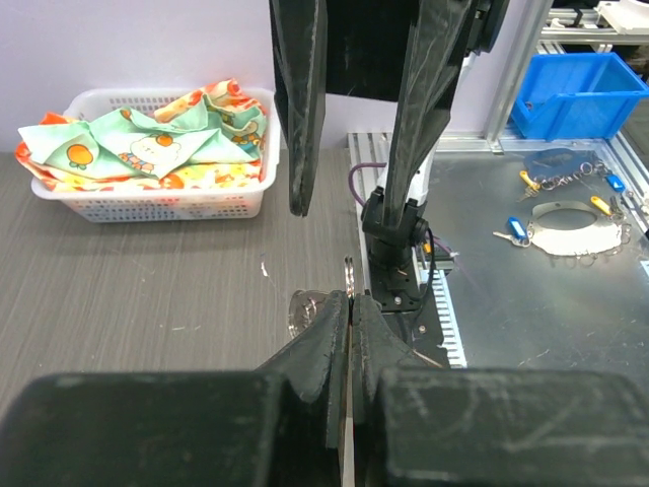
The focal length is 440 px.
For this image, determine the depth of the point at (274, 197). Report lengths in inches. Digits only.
30.7
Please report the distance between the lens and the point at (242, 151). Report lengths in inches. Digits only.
30.6
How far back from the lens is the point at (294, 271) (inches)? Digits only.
26.8
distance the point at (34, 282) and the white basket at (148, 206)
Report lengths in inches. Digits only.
7.7
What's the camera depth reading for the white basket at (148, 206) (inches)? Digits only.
27.5
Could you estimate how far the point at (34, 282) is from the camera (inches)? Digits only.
26.5
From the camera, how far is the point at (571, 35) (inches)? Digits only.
43.5
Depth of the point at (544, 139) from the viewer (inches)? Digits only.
34.5
